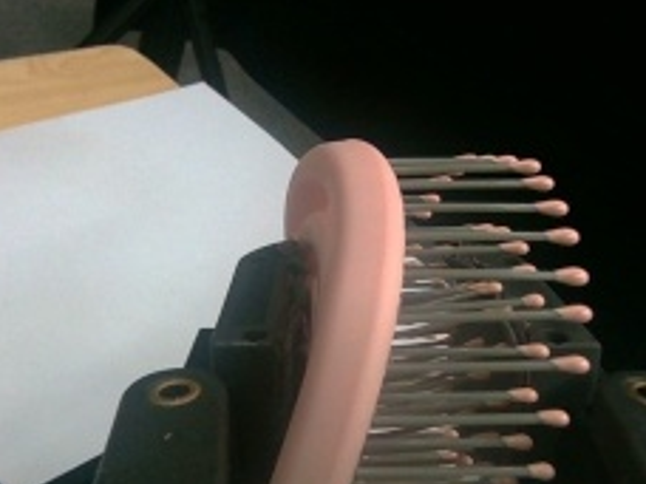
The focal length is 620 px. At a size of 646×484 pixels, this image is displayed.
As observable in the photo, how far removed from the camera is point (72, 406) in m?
0.295

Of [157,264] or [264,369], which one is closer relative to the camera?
[264,369]

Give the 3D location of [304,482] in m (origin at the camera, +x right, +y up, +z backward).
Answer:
(-0.002, -0.024, -0.061)

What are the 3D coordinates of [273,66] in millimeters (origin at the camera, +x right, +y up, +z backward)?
(-104, 367, -1308)

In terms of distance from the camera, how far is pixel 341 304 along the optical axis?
64 millimetres

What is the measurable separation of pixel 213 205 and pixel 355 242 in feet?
1.256

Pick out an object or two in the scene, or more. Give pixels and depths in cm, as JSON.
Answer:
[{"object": "brush", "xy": [344, 360], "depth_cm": 6.2}]

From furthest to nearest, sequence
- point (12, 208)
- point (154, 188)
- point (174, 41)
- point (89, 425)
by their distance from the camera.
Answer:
point (174, 41), point (154, 188), point (12, 208), point (89, 425)

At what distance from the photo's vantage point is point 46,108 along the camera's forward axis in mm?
473

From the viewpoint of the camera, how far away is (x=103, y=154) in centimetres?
43.4

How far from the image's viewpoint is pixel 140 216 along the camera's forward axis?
40.5cm

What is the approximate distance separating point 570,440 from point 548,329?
0.015 meters

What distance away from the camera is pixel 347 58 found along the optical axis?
1.170 m

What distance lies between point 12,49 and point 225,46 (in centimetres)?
53.0

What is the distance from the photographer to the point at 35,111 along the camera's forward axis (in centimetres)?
46.6

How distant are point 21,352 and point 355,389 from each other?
0.957ft

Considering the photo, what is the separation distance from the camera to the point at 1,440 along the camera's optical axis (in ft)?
0.890

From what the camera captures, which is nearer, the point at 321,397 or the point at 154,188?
the point at 321,397
